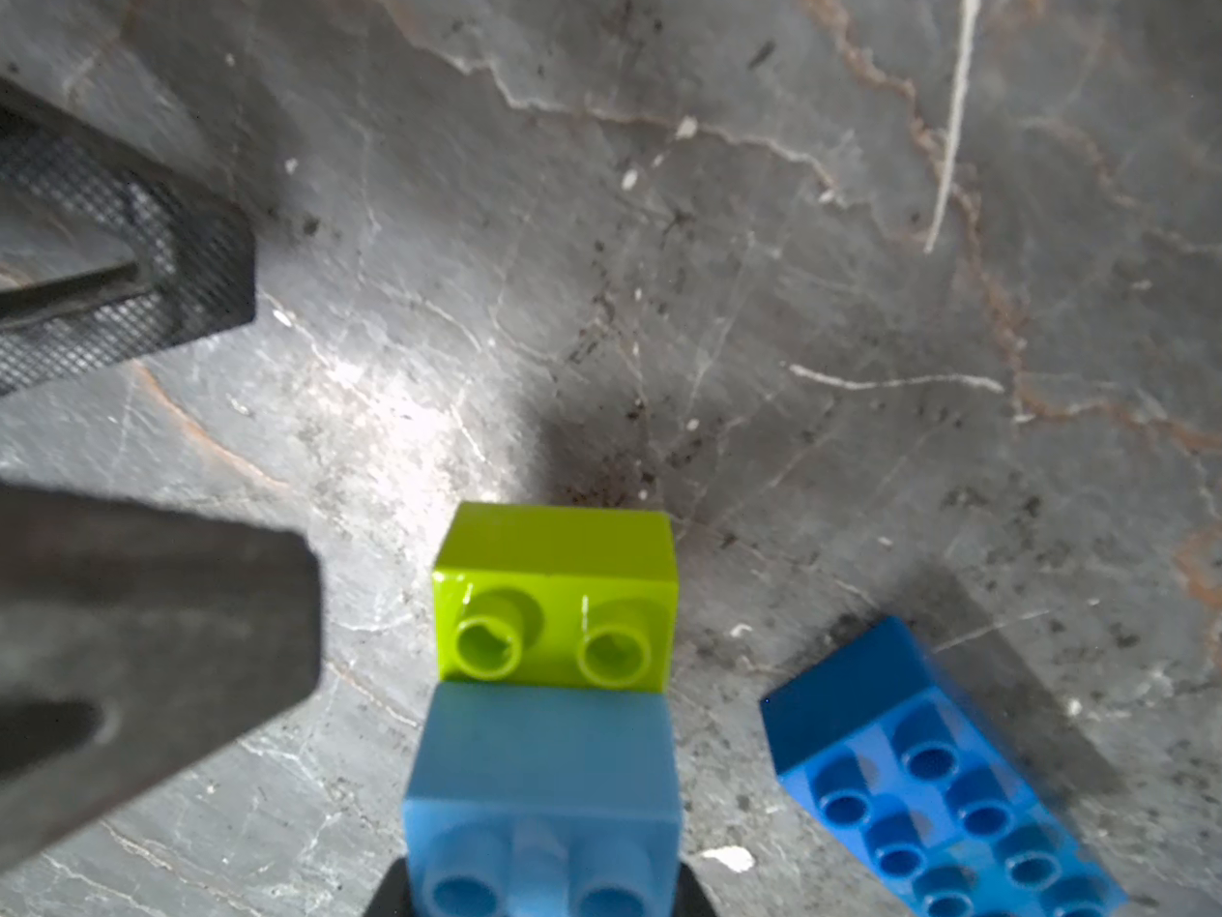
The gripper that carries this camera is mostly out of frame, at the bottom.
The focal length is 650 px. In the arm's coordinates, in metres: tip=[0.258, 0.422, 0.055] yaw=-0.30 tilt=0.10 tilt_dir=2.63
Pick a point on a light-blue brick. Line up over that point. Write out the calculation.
Light-blue brick: at (538, 771)
Going straight down, the gripper lands at: (557, 890)
Offset right in the picture ≈ -0.001 m
Offset up in the picture ≈ 0.028 m
Picture right, in the arm's axes = (cos(yaw), sin(yaw)) = (cos(-0.30), sin(-0.30)) = (0.955, -0.296)
Picture up, in the arm's axes = (-sin(yaw), cos(yaw)) = (0.296, 0.955)
Move = offset right × picture right + offset up × picture up = -0.001 × (0.955, -0.296) + 0.028 × (0.296, 0.955) = (0.007, 0.027) m
New position = tip + move = (0.258, 0.422) + (0.007, 0.027) = (0.265, 0.449) m
Distance to move = √(0.007² + 0.027²) = 0.028 m
Lined up before the move (within 0.02 m)? 0.028 ≥ 0.02, so no
